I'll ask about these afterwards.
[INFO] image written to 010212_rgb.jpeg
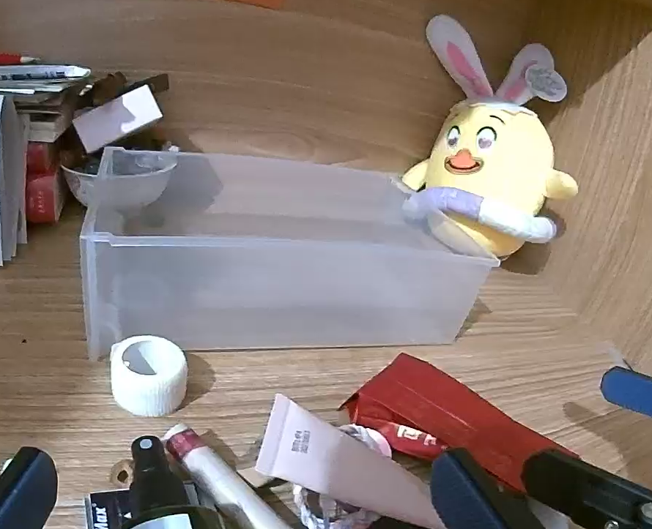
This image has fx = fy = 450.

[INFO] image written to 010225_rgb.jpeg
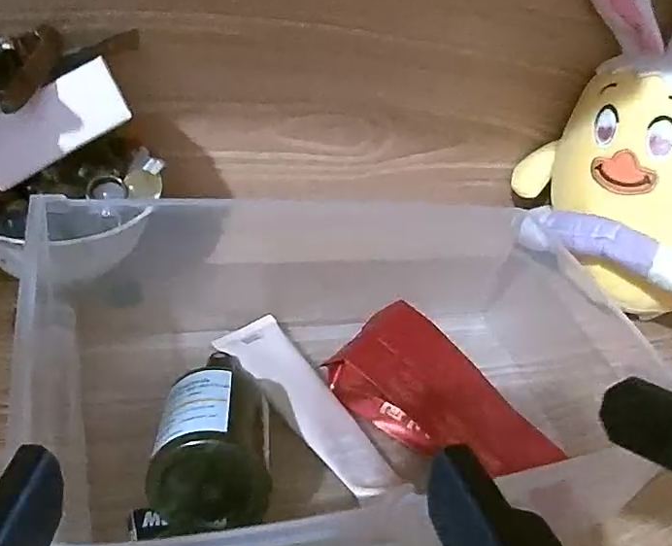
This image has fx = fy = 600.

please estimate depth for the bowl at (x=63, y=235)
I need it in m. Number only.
0.239
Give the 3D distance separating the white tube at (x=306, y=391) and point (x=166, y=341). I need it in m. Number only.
0.076
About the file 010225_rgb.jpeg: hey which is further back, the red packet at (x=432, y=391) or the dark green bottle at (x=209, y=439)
red packet
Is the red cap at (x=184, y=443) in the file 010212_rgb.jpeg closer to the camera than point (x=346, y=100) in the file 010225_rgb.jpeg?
yes
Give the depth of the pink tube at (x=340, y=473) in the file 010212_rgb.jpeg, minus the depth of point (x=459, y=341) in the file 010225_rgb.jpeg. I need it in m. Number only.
-0.198
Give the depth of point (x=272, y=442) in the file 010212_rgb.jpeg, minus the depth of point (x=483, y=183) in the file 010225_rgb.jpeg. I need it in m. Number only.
-0.319
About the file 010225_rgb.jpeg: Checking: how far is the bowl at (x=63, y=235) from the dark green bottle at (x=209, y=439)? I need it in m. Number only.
0.122
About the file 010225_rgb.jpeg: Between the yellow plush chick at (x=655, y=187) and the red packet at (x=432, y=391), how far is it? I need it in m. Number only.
0.206
